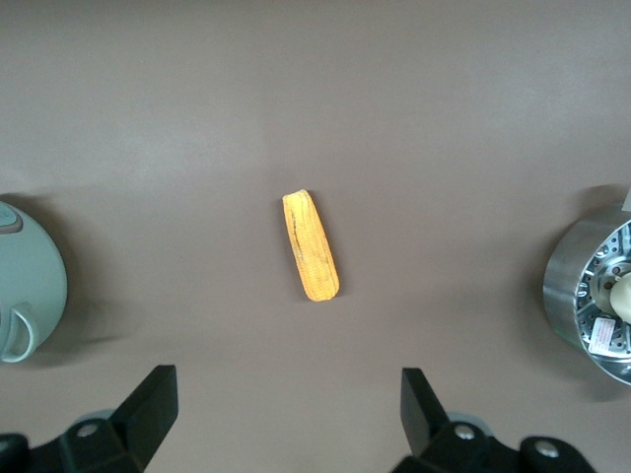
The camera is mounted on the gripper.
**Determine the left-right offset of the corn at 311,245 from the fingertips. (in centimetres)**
right 0.5

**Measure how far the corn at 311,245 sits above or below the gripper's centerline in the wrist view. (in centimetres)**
up 0.9

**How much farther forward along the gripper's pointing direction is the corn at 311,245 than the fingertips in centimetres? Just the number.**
35.0

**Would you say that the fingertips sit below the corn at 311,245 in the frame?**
yes

